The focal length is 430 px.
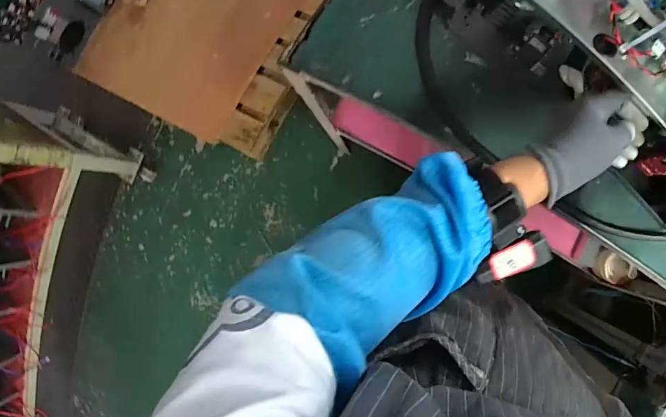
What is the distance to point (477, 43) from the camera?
51.9 cm

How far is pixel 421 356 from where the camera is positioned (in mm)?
328

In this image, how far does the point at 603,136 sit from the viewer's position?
0.309 metres

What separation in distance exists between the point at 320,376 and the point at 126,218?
132.4 centimetres

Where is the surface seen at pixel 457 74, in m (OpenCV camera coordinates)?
(0.150, -0.176, 0.518)

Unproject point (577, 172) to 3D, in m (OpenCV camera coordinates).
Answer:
(0.194, -0.035, 0.307)

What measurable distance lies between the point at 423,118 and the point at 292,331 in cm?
36.9

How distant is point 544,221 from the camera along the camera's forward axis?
0.917 meters

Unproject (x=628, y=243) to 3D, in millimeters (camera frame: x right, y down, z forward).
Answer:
(405, 37, 492)

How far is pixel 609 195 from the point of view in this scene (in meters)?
0.488

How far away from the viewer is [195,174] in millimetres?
1308

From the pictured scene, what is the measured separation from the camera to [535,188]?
0.310 meters

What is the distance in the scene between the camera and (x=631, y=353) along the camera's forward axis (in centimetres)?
64.3

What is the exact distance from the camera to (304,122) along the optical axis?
126.6cm
